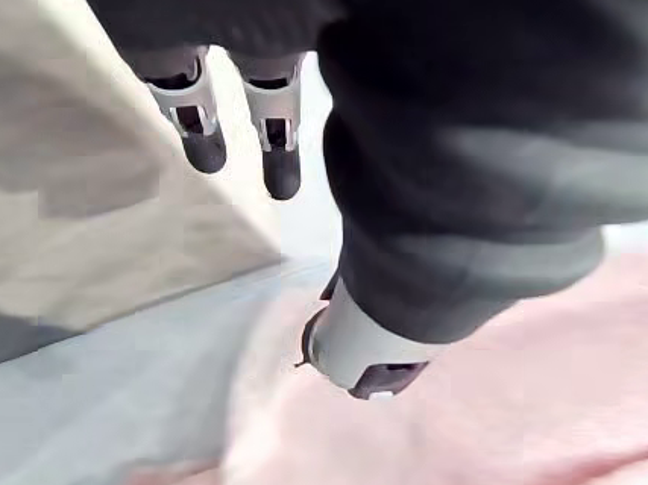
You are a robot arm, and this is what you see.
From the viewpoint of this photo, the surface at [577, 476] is 175 mm away.
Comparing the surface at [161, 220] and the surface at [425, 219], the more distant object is the surface at [161, 220].
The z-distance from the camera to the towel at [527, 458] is 182 mm.
